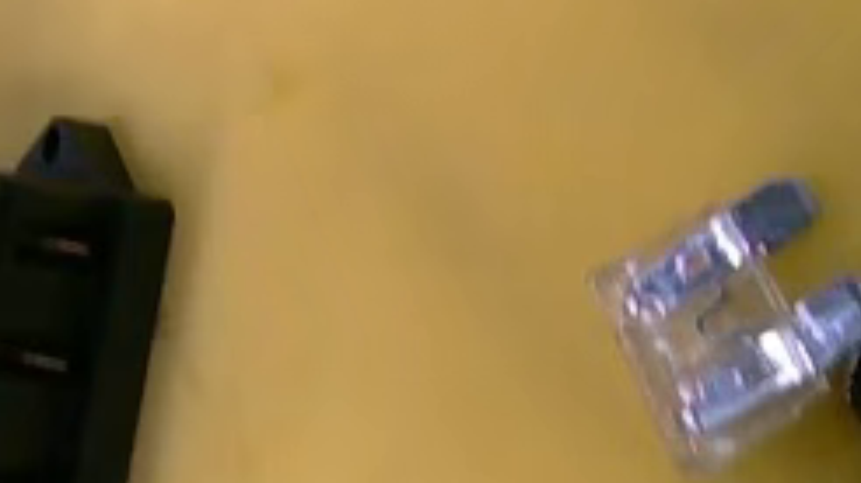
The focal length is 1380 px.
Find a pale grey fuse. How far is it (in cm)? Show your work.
Pixel: (722, 334)
Endpoints: (692, 230), (798, 415)
Size in pixels = √((798 - 692)² + (415 - 230)²) = 213 px
Real size ≈ 1.6 cm
Distance = focal length · real size / size in pixels = 1380 · 1.6 / 213 = 10.4 cm
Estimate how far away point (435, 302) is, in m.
0.134
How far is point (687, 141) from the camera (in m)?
0.112
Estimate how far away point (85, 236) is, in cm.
17.8
